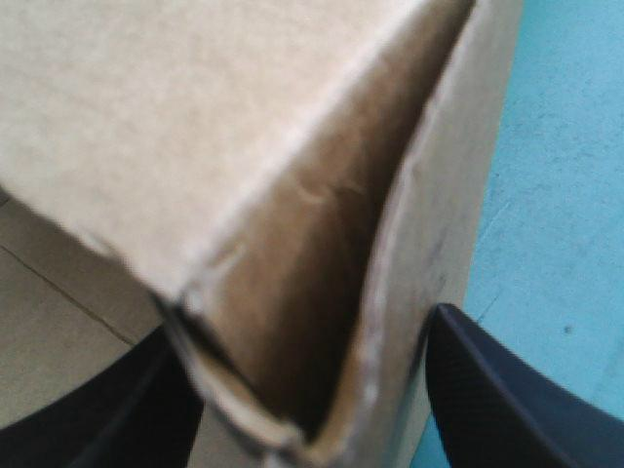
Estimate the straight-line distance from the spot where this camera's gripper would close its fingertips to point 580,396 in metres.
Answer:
0.142

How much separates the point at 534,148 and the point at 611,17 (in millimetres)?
113

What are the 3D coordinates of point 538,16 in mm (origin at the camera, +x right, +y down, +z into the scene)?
(146, -126, 312)

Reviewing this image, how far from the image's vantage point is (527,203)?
249mm

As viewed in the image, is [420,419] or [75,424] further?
[420,419]

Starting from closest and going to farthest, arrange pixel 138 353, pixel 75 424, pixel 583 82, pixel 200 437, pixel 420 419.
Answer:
pixel 75 424, pixel 138 353, pixel 420 419, pixel 200 437, pixel 583 82

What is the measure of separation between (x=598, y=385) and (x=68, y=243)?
279 mm

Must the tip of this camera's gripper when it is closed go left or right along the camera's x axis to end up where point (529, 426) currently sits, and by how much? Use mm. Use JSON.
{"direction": "right", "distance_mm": 30}

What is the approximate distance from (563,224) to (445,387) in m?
0.167

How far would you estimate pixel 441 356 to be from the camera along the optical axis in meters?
0.109

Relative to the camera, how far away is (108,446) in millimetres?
66

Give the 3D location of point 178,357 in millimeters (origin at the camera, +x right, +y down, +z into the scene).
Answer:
(-26, 29, 96)

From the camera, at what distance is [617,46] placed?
28.9 cm

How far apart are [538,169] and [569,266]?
0.056 meters

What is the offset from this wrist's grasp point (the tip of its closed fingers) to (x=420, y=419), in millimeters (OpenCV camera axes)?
(39, 44, 55)

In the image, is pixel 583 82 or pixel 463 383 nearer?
pixel 463 383

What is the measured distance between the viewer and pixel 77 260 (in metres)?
0.276

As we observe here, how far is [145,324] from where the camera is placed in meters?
0.250

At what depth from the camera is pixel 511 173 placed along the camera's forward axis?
260 mm

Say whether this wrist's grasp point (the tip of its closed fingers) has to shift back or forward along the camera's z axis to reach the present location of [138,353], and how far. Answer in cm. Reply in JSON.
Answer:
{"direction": "back", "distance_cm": 3.0}

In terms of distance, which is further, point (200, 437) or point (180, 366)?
point (200, 437)

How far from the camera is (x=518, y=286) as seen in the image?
229 mm

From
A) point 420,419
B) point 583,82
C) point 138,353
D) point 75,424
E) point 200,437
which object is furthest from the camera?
point 583,82

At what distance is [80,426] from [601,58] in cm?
32.1

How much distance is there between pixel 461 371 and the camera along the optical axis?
97mm

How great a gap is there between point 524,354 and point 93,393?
18.9 cm

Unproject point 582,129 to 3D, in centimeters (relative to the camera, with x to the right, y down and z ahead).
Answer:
(14.8, -4.5, 26.5)
